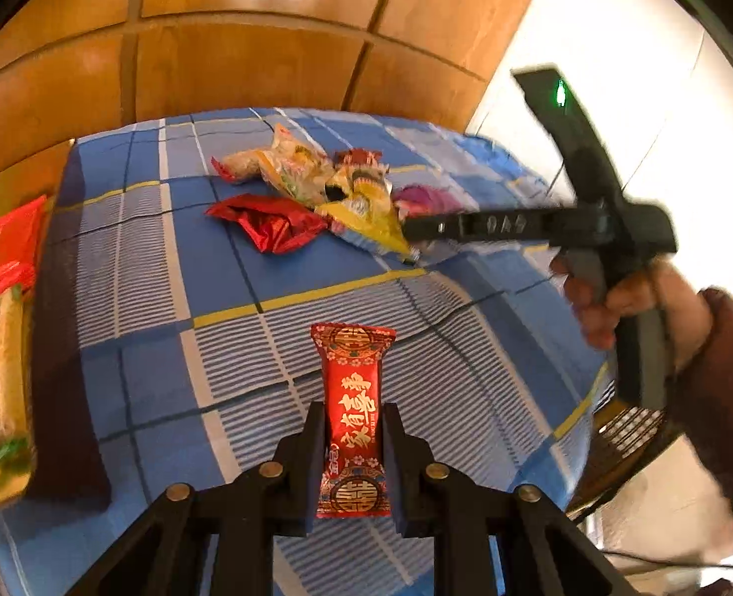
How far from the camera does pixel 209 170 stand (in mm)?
236

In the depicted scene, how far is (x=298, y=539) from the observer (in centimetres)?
8.8

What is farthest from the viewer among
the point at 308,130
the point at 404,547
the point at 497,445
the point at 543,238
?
the point at 308,130

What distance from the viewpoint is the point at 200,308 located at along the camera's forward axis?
147 mm

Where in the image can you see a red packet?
(12, 247)

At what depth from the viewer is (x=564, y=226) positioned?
0.119m

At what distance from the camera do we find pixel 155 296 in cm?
14.1

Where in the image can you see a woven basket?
(624, 432)

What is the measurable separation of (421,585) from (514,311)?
8.15 inches

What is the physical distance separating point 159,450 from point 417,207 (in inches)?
9.59

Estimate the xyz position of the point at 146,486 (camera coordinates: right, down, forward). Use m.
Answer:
(-0.088, 0.072, 0.080)

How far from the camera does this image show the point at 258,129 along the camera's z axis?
0.322 meters

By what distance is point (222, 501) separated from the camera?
5.9 centimetres

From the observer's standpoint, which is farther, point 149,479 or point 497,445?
point 497,445

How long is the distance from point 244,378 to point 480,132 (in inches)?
33.16

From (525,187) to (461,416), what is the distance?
523 mm

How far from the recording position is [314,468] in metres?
0.082

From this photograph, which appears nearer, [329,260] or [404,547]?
[404,547]

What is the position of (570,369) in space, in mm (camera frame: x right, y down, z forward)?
(173, 54, 211)
